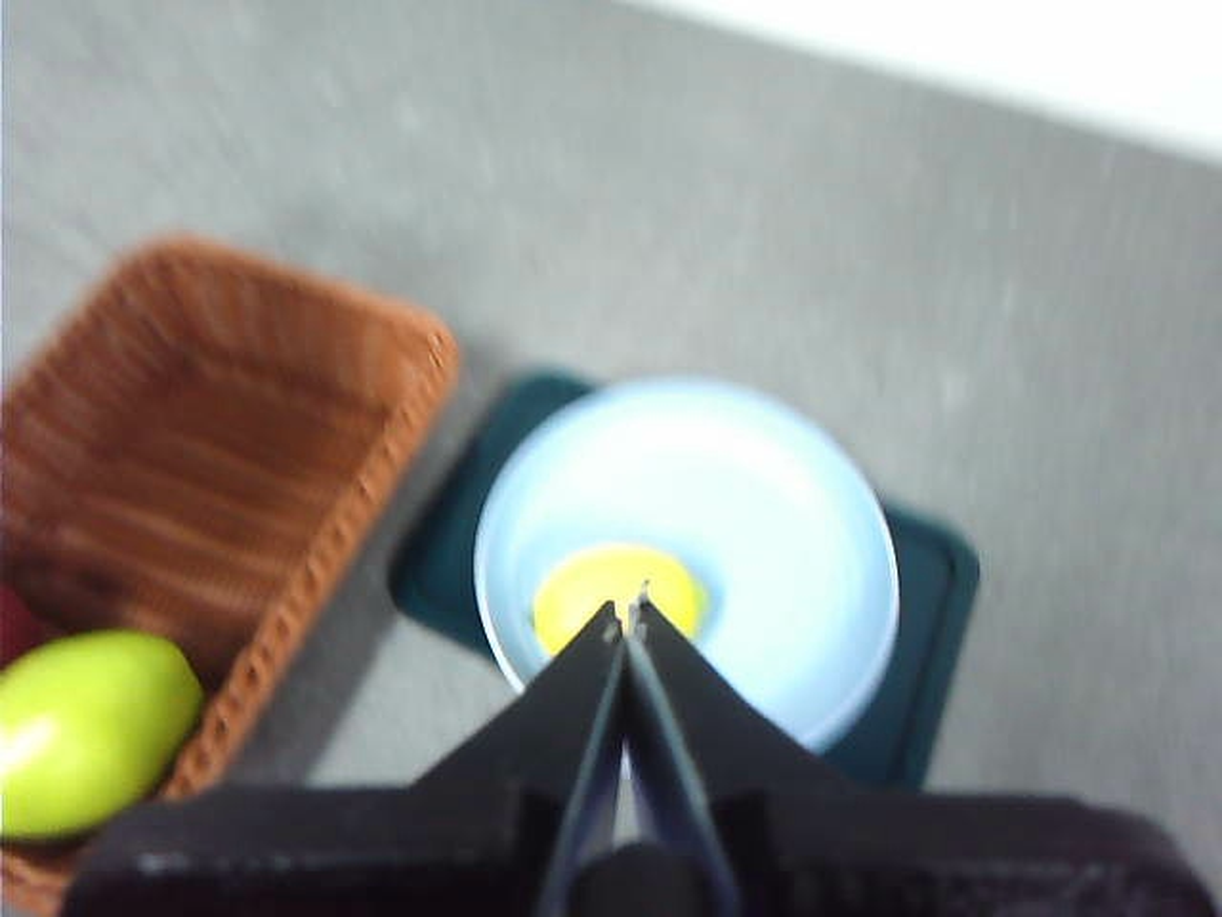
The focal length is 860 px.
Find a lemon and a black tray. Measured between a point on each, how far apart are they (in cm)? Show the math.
Lemon: at (600, 574), depth: about 37.3 cm
Black tray: at (884, 749), depth: about 38.8 cm
Offset across the image: about 15.1 cm
Depth offset = 38.8 - 37.3 = 1.5 cm
Straight-line distance = sqrt(offset across the image^2 + depth offset^2) = sqrt(15.1^2 + 1.5^2) = 15.2 cm
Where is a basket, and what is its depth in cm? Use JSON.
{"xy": [218, 425], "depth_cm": 46.9}
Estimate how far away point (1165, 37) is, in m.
0.569
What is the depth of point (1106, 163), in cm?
60.9
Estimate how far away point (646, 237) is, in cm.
56.8
